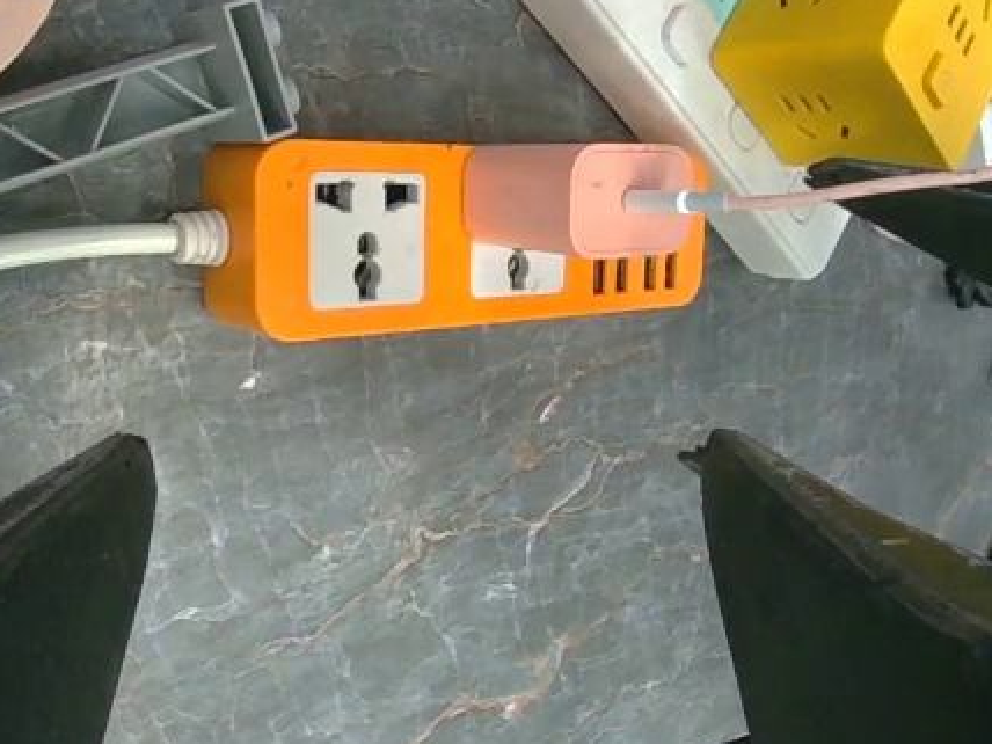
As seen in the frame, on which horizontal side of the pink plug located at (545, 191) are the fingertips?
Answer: left
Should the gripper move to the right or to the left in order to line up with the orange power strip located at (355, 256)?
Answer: left
